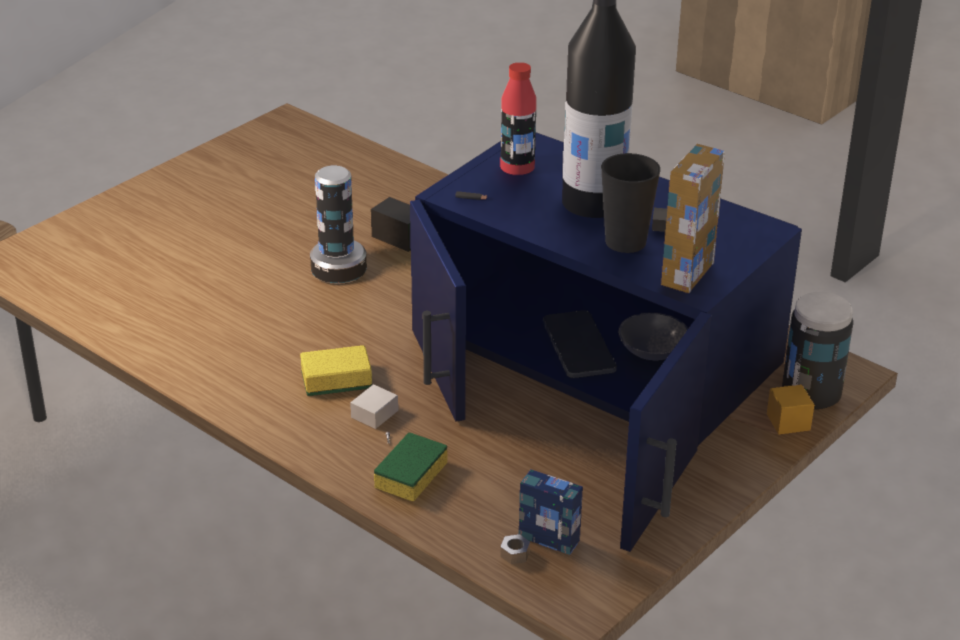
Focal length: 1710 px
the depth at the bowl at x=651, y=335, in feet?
8.0 feet
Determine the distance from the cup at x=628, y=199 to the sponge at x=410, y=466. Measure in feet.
1.4 feet
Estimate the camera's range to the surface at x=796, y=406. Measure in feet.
7.4 feet
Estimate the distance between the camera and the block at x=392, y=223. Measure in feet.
8.6 feet
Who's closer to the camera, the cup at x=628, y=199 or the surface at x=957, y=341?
The cup at x=628, y=199
